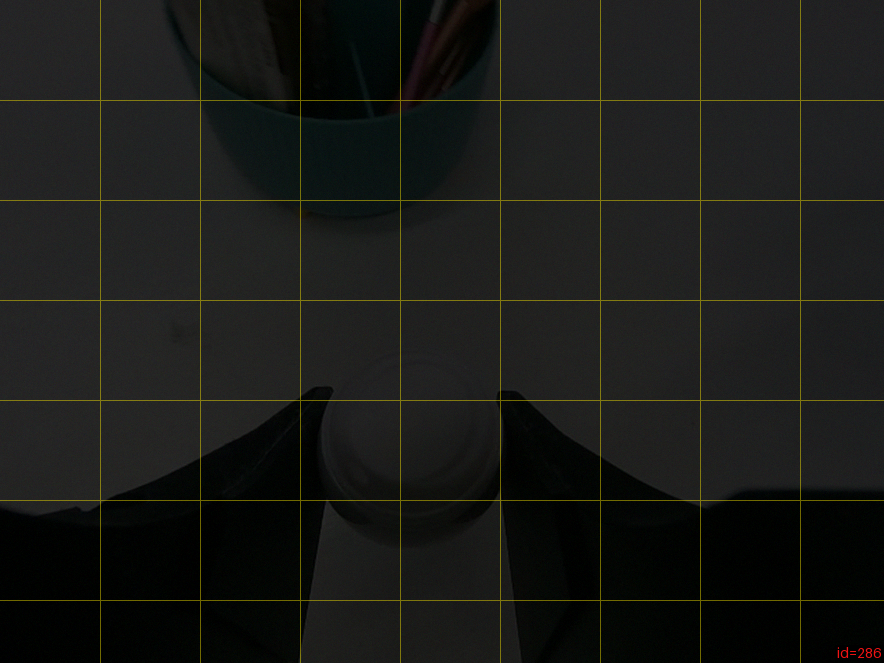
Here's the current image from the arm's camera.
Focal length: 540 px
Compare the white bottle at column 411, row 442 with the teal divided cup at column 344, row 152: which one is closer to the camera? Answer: the white bottle
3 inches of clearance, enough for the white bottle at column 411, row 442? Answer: yes
